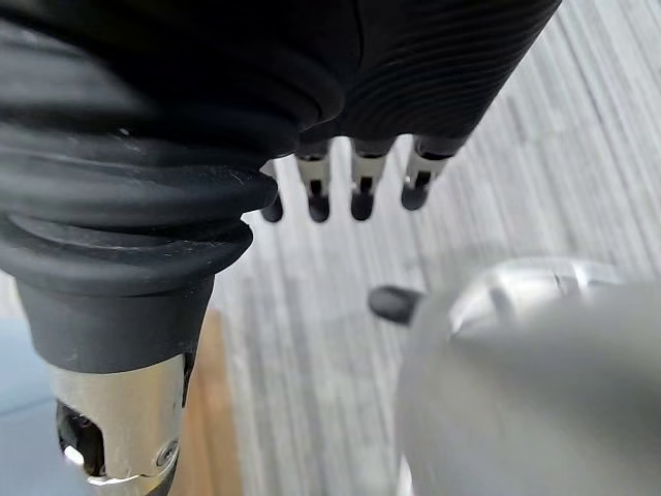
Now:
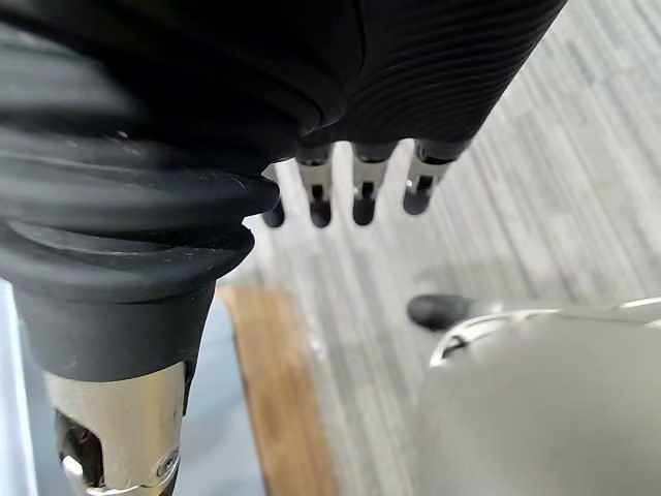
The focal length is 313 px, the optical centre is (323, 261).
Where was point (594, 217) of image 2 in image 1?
[499, 264]
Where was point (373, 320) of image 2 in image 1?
[302, 339]
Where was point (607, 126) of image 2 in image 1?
[521, 182]
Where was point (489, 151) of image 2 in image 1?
hidden
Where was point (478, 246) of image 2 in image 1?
[400, 279]
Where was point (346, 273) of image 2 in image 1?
[281, 292]
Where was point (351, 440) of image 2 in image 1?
[272, 450]
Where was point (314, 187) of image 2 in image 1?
on the gripper
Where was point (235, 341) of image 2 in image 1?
hidden
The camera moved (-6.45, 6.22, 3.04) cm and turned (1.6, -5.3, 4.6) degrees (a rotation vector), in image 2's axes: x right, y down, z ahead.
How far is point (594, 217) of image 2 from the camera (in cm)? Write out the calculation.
In image 1: (499, 264)
Lens distortion: small
Corrected for the turn = (499, 264) rotated by (-1.6, 5.3, -4.6) degrees = (539, 257)
Disparity in x = 539 - 594 = -55 px
Pixels from centre = 539 - 323 = 216 px
Depth = (focal length * move right - pixels from centre * move ahead) / disparity = (313 * (-6.45) - 216 * 3.04) / (-55) = (-2018.85 - 656.64) / (-55) = -2675.49 / (-55) = 48.6 cm
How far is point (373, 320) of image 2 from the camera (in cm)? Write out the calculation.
In image 1: (302, 339)
Lens distortion: small
Corrected for the turn = (302, 339) rotated by (-1.6, 5.3, -4.6) degrees = (338, 349)
Disparity in x = 338 - 373 = -35 px
Pixels from centre = 338 - 323 = 15 px
Depth = (focal length * move right - pixels from centre * move ahead) / disparity = (313 * (-6.45) - 15 * 3.04) / (-35) = (-2018.85 - 45.6) / (-35) = -2064.45 / (-35) = 59.0 cm
